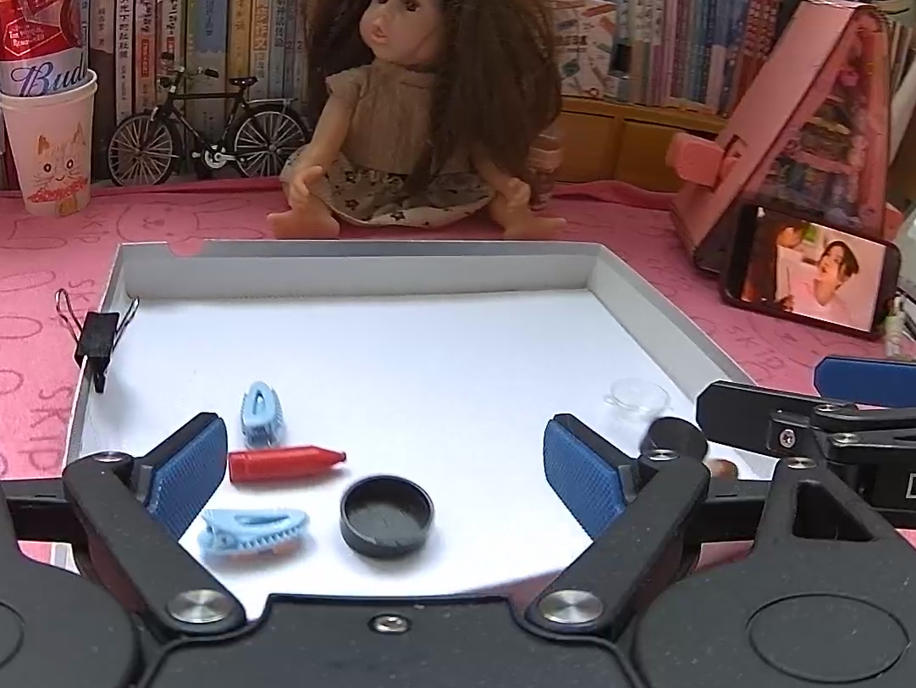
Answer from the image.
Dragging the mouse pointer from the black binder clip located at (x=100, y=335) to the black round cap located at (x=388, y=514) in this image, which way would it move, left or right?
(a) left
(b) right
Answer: b
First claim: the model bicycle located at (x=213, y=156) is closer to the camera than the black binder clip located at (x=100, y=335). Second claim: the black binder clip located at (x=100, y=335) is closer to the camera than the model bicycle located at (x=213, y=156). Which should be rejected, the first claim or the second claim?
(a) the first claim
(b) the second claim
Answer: a
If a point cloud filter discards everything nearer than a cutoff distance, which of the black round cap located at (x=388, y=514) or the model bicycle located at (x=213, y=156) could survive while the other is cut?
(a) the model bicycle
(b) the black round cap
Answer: a
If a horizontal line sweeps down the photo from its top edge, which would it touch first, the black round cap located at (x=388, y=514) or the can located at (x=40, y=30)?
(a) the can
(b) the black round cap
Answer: a
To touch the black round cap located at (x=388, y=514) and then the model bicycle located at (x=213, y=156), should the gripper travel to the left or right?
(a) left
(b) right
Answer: a
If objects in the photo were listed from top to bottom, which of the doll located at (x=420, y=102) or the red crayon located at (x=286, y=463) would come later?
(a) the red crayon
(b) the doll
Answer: a
